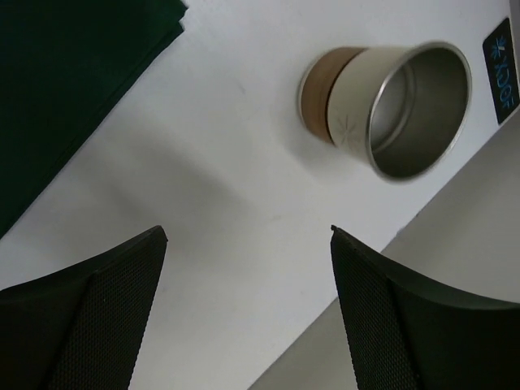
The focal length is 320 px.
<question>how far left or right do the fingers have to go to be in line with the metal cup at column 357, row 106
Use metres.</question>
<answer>0.058 meters to the right</answer>
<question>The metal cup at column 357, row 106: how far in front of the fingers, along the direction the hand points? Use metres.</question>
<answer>0.065 meters</answer>
